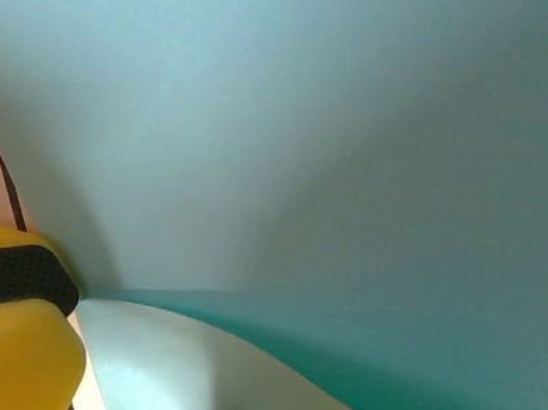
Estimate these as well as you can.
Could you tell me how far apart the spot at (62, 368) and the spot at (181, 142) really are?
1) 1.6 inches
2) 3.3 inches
1)

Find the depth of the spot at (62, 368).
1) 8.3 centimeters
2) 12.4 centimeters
1)

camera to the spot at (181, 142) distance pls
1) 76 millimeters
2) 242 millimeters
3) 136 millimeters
1)

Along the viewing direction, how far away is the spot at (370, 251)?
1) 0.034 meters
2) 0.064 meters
2)

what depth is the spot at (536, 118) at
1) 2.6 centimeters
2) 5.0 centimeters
2)

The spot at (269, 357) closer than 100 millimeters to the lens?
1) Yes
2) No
1)

